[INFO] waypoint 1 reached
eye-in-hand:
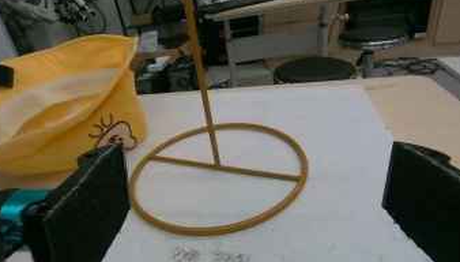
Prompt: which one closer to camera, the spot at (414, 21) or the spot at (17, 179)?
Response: The spot at (17, 179)

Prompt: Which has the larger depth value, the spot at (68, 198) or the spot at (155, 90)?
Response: The spot at (155, 90)

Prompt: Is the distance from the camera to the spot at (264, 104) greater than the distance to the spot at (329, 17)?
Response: No

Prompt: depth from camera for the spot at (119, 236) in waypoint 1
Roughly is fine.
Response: 21 cm

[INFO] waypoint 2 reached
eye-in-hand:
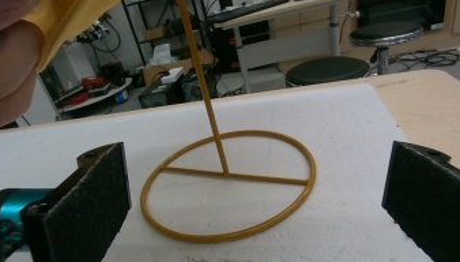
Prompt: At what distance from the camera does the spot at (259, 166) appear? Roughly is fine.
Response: 27 cm

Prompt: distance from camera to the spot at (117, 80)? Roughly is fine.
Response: 301 cm

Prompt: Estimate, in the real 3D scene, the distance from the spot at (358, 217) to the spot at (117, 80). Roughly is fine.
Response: 312 cm

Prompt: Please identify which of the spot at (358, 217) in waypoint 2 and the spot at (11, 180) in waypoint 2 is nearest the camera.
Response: The spot at (358, 217) in waypoint 2

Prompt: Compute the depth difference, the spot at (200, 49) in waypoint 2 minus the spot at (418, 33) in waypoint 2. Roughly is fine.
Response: 147 cm

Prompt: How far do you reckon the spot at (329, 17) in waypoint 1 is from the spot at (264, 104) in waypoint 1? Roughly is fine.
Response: 218 cm

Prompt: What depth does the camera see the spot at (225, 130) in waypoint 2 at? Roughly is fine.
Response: 36 cm

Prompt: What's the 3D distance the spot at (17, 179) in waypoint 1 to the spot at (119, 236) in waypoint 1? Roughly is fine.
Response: 17 cm

